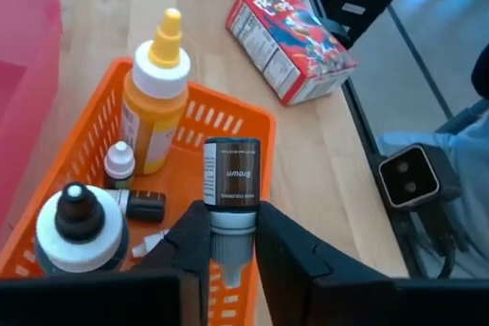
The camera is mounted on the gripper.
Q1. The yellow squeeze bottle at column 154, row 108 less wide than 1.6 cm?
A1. No.

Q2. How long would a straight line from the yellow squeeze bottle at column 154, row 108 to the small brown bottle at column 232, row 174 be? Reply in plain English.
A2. Close to 7.4 cm.

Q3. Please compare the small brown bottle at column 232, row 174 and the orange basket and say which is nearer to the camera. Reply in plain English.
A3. Looks like the small brown bottle.

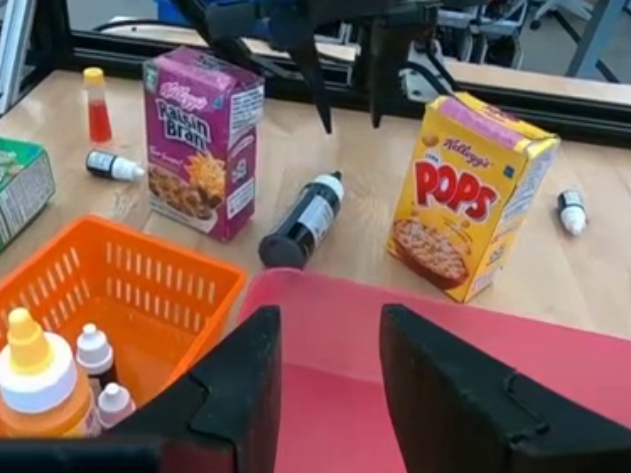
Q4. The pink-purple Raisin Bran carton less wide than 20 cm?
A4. Yes.

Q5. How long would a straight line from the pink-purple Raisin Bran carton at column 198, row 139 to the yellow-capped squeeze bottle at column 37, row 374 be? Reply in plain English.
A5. Close to 20.5 cm.

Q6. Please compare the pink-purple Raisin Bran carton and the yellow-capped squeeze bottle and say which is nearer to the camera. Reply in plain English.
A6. Looks like the yellow-capped squeeze bottle.

